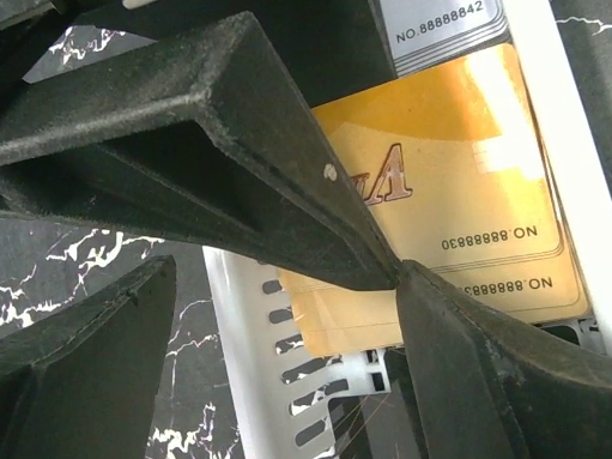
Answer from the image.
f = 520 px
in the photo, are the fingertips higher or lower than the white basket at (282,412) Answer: higher
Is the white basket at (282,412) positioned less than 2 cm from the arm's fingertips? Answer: no
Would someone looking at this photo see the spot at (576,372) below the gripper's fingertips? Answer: yes
